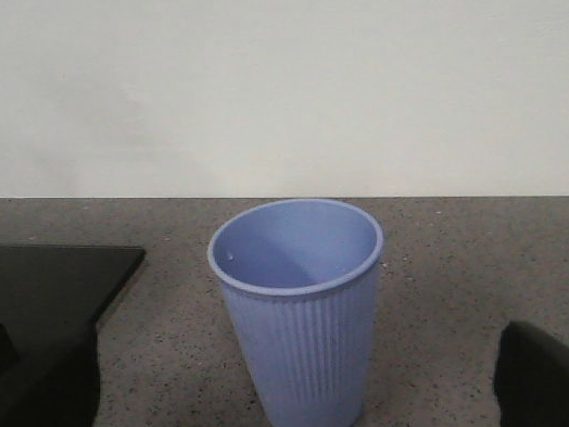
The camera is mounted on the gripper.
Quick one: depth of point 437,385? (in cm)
30.1
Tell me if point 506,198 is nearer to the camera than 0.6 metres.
yes
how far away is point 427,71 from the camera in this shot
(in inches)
18.1
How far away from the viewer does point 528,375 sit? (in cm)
9.2
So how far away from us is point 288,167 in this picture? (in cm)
52.3
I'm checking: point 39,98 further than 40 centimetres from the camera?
yes
